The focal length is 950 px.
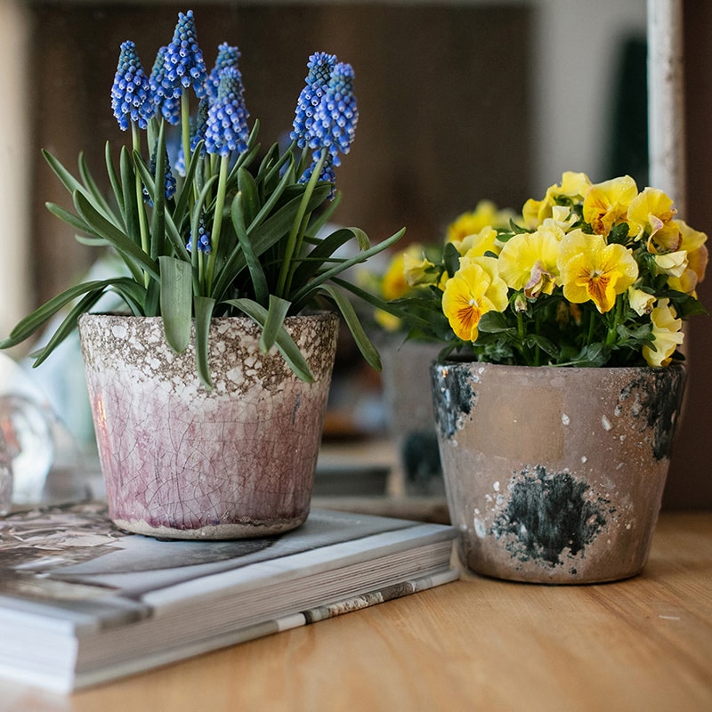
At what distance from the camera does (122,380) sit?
73 centimetres

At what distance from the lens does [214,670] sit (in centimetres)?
58

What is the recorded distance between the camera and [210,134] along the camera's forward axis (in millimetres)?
686

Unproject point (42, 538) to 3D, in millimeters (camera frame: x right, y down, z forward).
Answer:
(-247, 143, 745)

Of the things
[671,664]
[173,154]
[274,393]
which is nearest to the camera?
[671,664]

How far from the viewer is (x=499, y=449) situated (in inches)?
29.5

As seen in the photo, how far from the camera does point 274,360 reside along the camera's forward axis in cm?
72

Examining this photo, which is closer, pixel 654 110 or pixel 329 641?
pixel 329 641

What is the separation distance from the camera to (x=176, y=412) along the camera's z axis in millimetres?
717

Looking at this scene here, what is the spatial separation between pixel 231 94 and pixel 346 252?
0.42 metres

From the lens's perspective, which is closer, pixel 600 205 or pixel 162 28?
pixel 600 205

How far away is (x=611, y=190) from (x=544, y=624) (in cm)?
34

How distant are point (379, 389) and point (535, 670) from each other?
0.52 metres

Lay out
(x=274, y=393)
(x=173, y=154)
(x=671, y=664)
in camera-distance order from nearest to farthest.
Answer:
(x=671, y=664), (x=274, y=393), (x=173, y=154)

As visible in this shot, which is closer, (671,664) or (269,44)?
(671,664)

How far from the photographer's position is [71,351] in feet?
3.66

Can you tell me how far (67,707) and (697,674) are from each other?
0.37 metres

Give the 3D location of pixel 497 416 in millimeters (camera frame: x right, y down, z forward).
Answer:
(112, 47, 748)

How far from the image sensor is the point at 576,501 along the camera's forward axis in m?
0.74

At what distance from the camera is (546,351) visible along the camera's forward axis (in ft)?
2.43

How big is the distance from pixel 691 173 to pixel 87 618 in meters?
0.80

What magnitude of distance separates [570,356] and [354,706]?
0.35m

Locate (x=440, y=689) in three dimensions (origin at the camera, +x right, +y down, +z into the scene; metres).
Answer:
(0.05, 0.19, 0.55)
